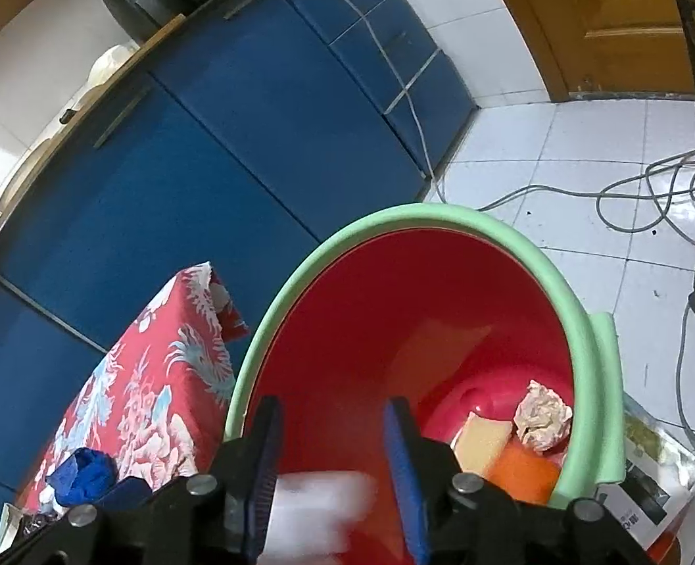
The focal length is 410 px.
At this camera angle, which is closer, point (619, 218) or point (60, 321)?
point (60, 321)

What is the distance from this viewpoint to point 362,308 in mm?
310

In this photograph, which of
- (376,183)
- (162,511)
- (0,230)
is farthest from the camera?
(376,183)

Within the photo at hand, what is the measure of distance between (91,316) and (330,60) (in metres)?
0.780

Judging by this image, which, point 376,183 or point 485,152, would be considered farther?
point 485,152

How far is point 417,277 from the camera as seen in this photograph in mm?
283

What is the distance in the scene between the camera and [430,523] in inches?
2.63

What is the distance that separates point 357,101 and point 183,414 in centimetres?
89.9

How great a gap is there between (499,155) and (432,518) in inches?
46.19

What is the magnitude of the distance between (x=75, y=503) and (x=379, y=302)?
0.976ft

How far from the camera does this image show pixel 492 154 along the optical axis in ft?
3.619

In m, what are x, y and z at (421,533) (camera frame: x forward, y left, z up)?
(0.066, -0.015, -0.048)

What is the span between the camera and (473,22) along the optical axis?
98.4cm

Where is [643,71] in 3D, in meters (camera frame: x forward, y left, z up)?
(0.768, -0.808, 0.588)

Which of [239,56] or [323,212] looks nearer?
[239,56]

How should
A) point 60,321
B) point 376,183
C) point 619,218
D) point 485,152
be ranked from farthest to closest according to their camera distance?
point 485,152 > point 376,183 > point 619,218 > point 60,321

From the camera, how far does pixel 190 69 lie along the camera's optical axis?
2.228 ft

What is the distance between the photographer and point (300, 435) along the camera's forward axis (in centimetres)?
31.0

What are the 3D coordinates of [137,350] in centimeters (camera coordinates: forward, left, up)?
(37.4, 21.8, -6.9)

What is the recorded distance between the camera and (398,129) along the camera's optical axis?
1.050 meters

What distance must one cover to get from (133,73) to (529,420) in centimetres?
81.9

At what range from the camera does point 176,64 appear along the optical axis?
0.659 meters

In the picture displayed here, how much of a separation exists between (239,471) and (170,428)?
20.2 cm
